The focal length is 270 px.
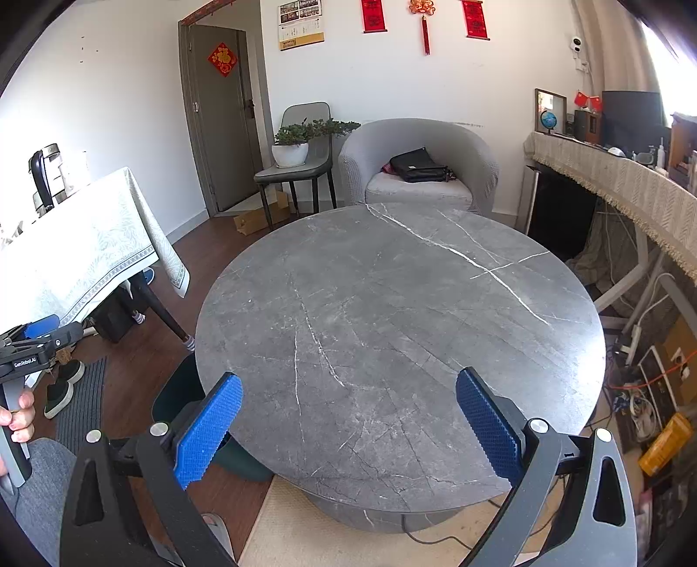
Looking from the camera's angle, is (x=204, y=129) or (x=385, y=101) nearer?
(x=385, y=101)

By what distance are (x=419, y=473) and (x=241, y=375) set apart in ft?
0.51

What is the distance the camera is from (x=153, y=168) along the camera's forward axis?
5.044ft

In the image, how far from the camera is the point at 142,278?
0.68m

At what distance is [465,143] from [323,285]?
1.23 m

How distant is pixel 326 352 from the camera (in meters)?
0.22

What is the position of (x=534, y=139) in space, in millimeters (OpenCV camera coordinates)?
(1133, -937, 1125)

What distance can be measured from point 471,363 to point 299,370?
14.0 cm

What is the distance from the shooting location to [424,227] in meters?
0.40

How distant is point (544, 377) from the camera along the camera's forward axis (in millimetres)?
169

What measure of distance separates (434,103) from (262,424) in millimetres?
1750

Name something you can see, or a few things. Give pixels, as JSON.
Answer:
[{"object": "small globe", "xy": [547, 118]}, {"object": "dark monitor", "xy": [631, 116]}, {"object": "fringed cloth", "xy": [618, 183]}]

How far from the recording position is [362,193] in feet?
3.70

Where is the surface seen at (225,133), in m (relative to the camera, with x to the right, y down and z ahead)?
(-1.196, -1.573, 2.082)

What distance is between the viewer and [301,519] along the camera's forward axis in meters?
0.46

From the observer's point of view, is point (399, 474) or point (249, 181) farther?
point (249, 181)

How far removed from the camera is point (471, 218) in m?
0.42

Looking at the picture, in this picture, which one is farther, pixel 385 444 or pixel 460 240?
pixel 460 240
